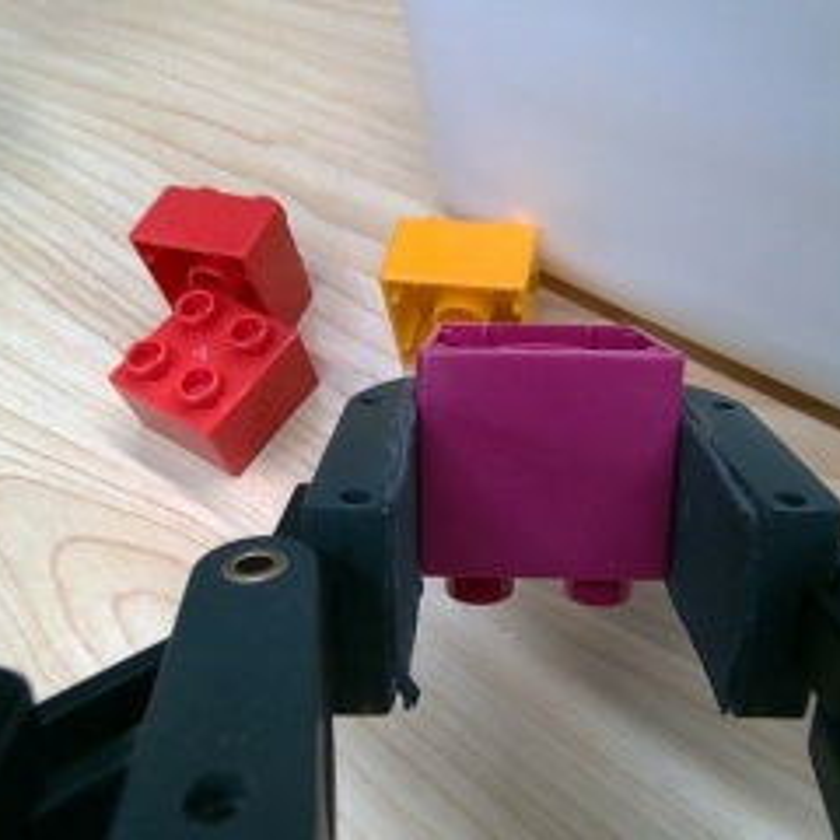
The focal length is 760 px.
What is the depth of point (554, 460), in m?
0.096
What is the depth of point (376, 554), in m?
0.075
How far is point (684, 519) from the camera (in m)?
0.094
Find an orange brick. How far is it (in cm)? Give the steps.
Pixel: (463, 278)
Edge pixels: (383, 294), (533, 294)
Size in the image = 533 - 383 = 150 px
Physical size: about 3.3 cm
Distance from the camera = focal length * physical size / size in the image = 760 * 3.3 / 150 = 16.7 cm
